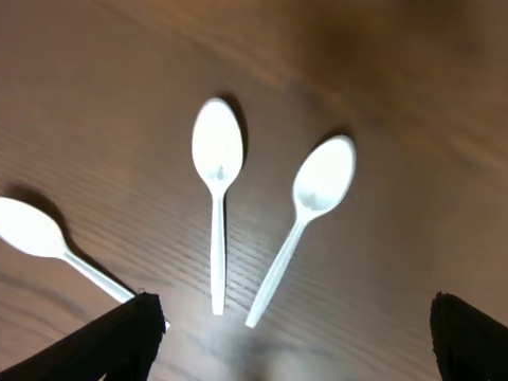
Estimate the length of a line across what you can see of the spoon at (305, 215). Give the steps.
True size ≈ 17.2 cm
Opposite edges: (249, 327), (345, 136)
Apparent size = √((345 - 249)² + (327 - 136)²) = 214 px
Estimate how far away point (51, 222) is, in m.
0.271
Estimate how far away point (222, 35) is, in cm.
25.0
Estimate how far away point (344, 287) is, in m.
0.275
